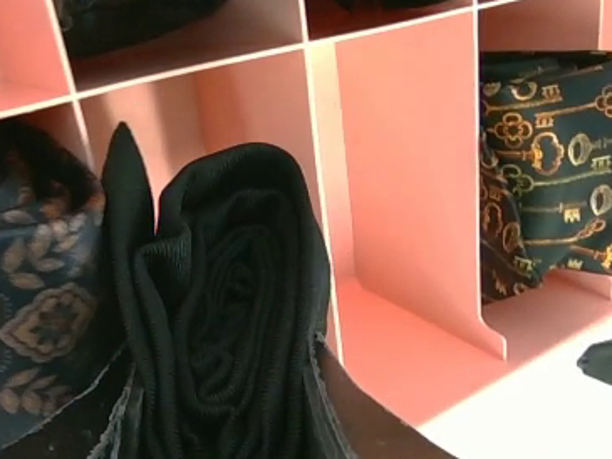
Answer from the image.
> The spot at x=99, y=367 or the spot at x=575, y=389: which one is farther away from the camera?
spot at x=575, y=389
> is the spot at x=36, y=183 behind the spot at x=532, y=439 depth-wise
no
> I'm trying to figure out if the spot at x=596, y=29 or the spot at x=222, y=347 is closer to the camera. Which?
spot at x=222, y=347
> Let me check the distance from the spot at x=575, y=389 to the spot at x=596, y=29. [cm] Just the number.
25.8
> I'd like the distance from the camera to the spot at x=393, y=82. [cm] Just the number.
22.6
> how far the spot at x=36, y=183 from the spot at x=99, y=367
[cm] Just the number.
4.2
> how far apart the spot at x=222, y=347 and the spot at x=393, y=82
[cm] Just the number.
13.4
